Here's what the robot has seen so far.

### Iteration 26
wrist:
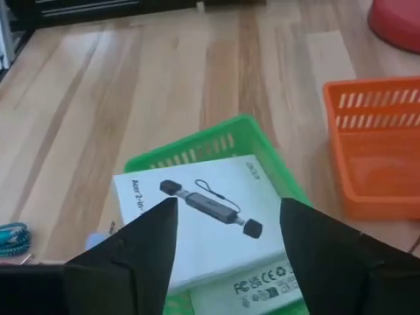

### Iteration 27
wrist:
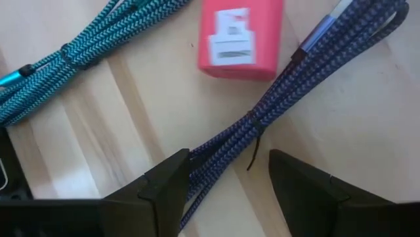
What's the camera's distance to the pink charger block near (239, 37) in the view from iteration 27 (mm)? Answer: about 76 mm
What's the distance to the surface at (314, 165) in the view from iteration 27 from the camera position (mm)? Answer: about 102 mm
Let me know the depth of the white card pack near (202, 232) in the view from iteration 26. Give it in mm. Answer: about 175 mm
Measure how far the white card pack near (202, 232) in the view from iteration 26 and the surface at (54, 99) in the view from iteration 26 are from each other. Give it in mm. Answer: about 322 mm
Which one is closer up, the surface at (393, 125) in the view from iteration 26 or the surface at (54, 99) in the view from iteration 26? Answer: the surface at (393, 125) in the view from iteration 26
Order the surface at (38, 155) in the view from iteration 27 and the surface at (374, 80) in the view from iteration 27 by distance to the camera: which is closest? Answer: the surface at (374, 80) in the view from iteration 27
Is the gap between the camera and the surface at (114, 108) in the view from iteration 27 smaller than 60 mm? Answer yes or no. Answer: no
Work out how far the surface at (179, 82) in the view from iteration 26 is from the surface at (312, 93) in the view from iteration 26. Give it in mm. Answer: about 160 mm
